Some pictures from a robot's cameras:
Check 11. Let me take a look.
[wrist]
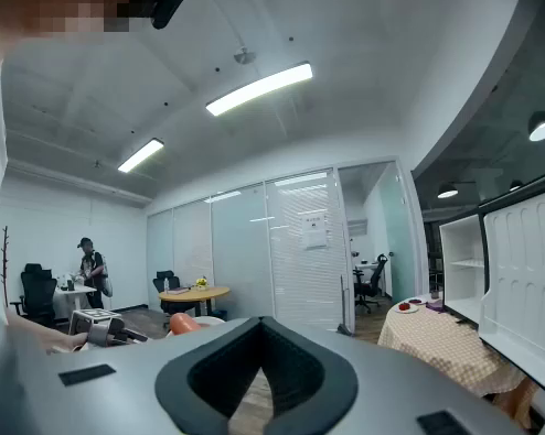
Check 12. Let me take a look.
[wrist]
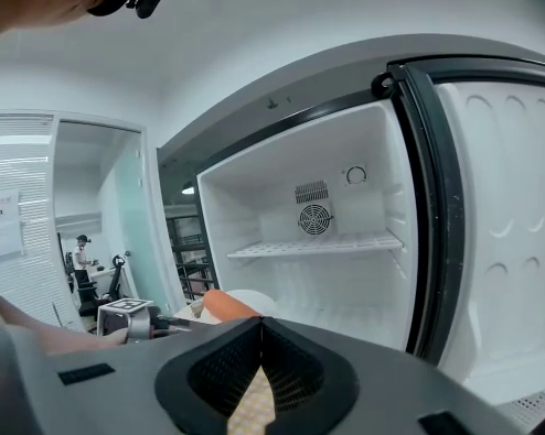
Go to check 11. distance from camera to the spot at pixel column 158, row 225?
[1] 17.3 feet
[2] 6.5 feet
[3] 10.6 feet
3
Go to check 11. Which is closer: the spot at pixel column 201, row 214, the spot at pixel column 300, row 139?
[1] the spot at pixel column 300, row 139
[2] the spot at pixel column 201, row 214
1
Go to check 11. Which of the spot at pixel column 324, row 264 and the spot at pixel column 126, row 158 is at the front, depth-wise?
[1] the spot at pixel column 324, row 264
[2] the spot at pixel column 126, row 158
1
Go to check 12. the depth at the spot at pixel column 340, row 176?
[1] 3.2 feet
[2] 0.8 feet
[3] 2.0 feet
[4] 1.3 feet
4
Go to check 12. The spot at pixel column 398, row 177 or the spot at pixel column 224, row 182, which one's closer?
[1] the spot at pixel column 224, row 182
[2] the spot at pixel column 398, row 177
2
